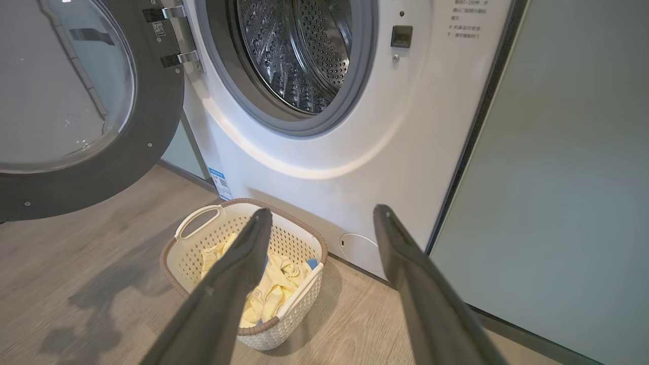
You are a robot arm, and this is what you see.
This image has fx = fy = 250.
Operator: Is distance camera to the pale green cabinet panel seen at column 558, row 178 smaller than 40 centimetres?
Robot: yes
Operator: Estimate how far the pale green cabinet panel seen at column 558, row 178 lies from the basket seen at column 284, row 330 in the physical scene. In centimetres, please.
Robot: 42.5 centimetres
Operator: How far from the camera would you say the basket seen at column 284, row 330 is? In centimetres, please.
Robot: 40.5 centimetres
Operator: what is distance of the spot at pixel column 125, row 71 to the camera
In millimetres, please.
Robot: 404 millimetres
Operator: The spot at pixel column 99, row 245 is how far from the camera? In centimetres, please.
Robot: 69.9 centimetres
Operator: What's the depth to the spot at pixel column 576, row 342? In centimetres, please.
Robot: 36.0 centimetres
